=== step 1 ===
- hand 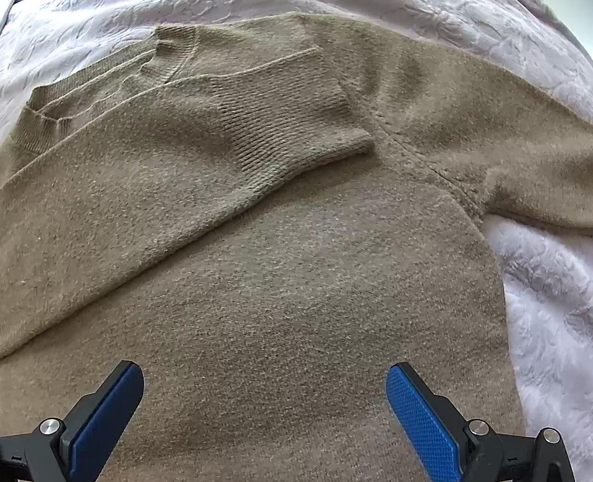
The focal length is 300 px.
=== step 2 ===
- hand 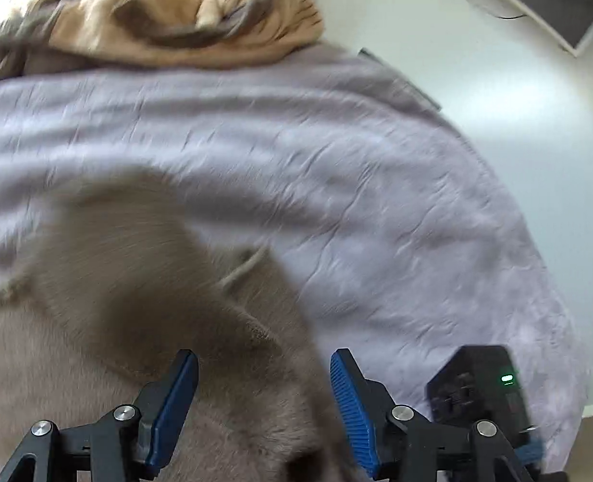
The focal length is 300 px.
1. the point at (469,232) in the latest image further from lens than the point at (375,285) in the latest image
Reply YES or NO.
YES.
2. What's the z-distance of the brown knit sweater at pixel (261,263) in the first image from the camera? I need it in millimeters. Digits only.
150
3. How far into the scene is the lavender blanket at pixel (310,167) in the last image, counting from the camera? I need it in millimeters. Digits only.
264
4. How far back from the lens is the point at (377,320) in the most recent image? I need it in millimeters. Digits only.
227
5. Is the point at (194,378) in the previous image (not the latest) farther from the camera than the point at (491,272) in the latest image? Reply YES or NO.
NO.
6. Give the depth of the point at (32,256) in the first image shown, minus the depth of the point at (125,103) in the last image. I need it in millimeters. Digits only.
-100
